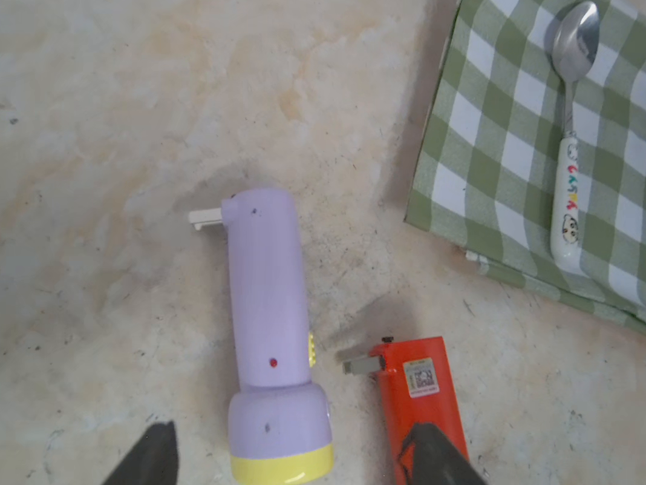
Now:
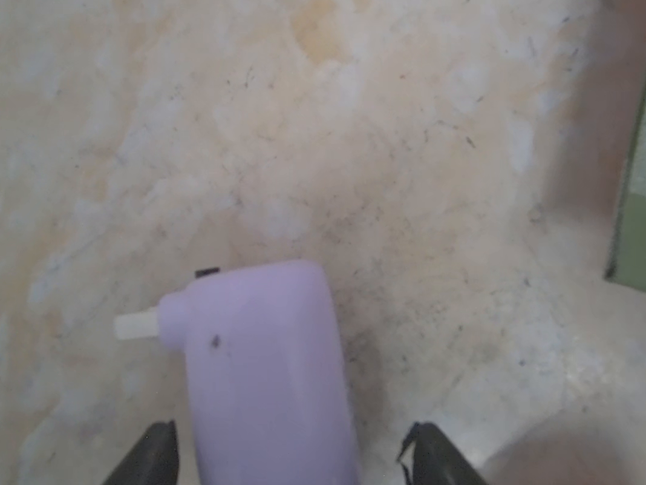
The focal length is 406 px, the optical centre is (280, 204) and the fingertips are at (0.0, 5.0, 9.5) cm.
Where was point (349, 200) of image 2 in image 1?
[299, 183]
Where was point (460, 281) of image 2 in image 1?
[347, 227]
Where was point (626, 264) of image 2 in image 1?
[410, 215]
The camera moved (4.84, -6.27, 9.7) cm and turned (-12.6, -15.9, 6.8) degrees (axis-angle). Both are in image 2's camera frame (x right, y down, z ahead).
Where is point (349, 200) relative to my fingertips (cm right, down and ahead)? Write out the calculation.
In image 1: (299, 183)
Lens distortion: small
Corrected for the turn = (299, 183) rotated by (12.6, 15.9, -6.8) degrees = (411, 77)
Parallax in y = 77 − 200 = -123 px
Pixels from centre = 77 − 204 = -127 px
Depth = (focal length × move down − pixels from centre × move ahead) / parallax = (406 × (-6.27) − (-127) × 9.7) / (-123) = (-2545.62 − (-1231.9)) / (-123) = -1313.72 / (-123) = 10.7 cm
Right of the camera = (x − centre x) × depth / focal length = (349 − 280) × 10.7 / 406 = 1.8 cm
Down from the camera = (y − centre y) × depth / focal length = (200 − 204) × 10.7 / 406 = -0.1 cm
From the fingertips = (right, down, depth) − fingertips = (1.8, -0.1, 10.7) − (0.0, 5.0, 9.5) = (1.8, -5.1, 1.2) cm
Would closing now pinch that exact spot? no
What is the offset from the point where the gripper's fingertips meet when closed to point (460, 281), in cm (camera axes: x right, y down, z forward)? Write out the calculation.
In image 1: (347, 227)
Lens distortion: small
Corrected for the turn = (347, 227) rotated by (12.6, 15.9, -6.8) degrees = (471, 118)
Parallax in y = 118 − 281 = -163 px
Pixels from centre = 118 − 204 = -86 px
Depth = (focal length × move down − pixels from centre × move ahead) / parallax = (406 × (-6.27) − (-86) × 9.7) / (-163) = (-2545.62 − (-834.2)) / (-163) = -1711.42 / (-163) = 10.5 cm
Right of the camera = (x − centre x) × depth / focal length = (460 − 280) × 10.5 / 406 = 4.7 cm
Down from the camera = (y − centre y) × depth / focal length = (281 − 204) × 10.5 / 406 = 2.0 cm
From the fingertips = (right, down, depth) − fingertips = (4.7, 2.0, 10.5) − (0.0, 5.0, 9.5) = (4.7, -3.0, 1.0) cm
Would closing now pinch that exact spot? no
